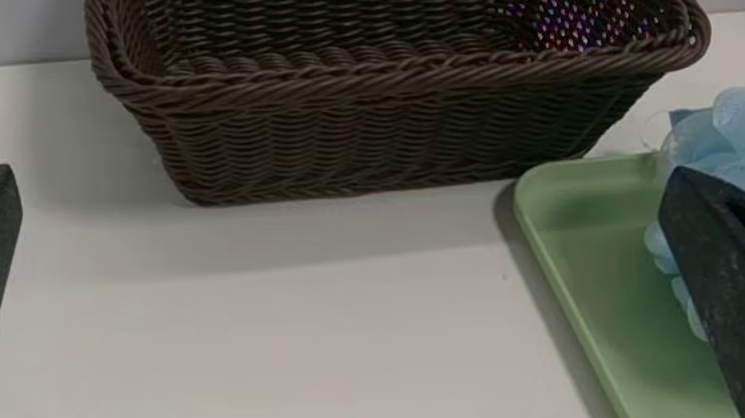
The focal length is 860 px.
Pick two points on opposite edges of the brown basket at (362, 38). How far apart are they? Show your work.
Actual span ≈ 29.1 cm
Edge pixels: (93, 56), (701, 10)
Span in the image = √((701 - 93)² + (56 - 10)²) = 610 px
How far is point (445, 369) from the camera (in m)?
0.38
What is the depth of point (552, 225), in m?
0.44
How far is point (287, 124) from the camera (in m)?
0.41
